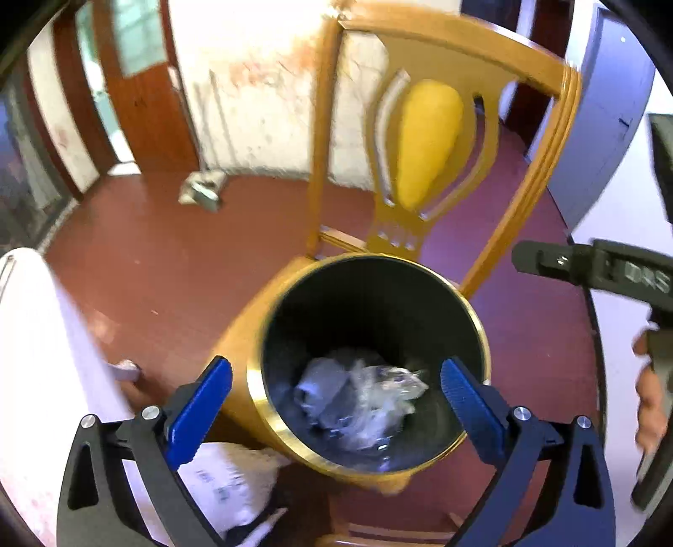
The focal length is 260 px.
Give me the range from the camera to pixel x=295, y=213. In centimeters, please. 126.8cm.
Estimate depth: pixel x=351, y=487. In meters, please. 0.659m.
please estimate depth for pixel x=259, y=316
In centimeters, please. 51.9cm.
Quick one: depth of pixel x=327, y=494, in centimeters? 64.2cm.
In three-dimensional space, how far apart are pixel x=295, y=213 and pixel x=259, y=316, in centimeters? 86.0cm.
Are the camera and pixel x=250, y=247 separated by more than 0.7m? Yes.
